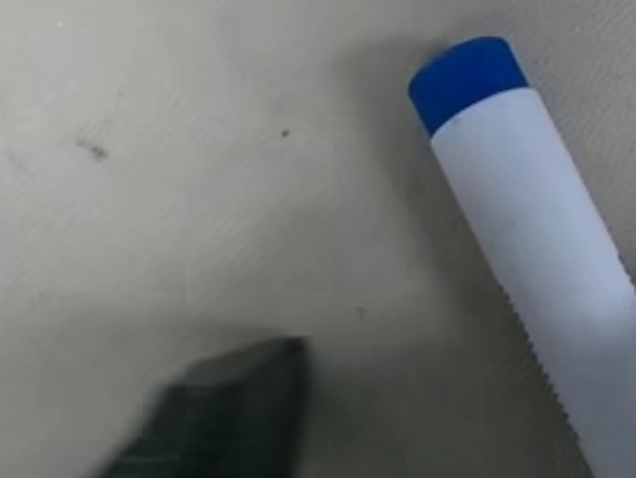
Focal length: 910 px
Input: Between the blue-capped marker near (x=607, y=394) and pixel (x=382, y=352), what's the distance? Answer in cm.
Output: Around 2.8 cm.
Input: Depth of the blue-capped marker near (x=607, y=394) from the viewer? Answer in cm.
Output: Close to 9.7 cm.
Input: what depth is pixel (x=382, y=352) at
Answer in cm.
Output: That's 11.2 cm.
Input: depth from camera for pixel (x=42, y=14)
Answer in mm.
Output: Looks like 129 mm.
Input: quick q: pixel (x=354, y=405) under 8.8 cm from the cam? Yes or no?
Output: No.
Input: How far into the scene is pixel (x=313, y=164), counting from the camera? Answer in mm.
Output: The camera is 118 mm from pixel (x=313, y=164).
